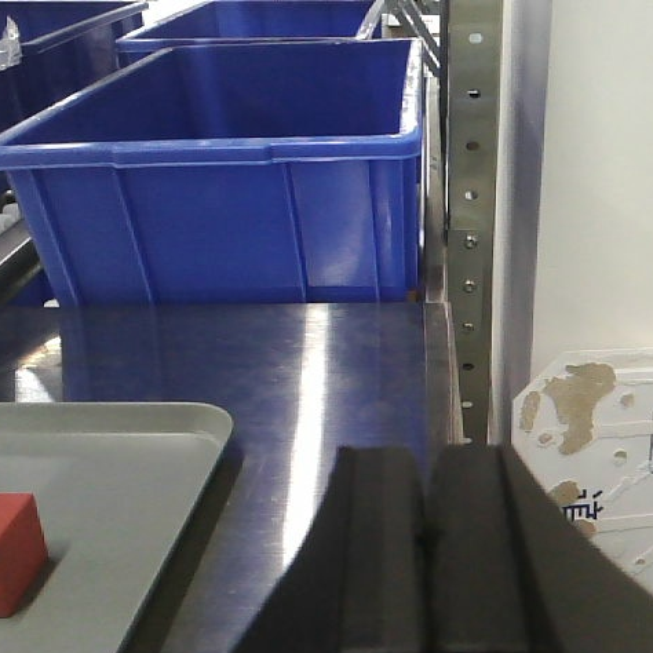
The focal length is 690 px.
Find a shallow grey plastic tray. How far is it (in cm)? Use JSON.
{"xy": [117, 474], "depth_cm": 36.3}
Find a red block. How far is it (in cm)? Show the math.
Pixel: (14, 533)
Opposite edges: (15, 493), (15, 609)
Apparent span = 609 − 493 = 116 px
Physical span ≈ 4.5 cm
Distance from the camera = focal length × physical span / apparent span = 690 × 4.5 / 116 = 26.8 cm
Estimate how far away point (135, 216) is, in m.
0.57
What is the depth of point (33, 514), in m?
0.29
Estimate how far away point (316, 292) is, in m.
0.60
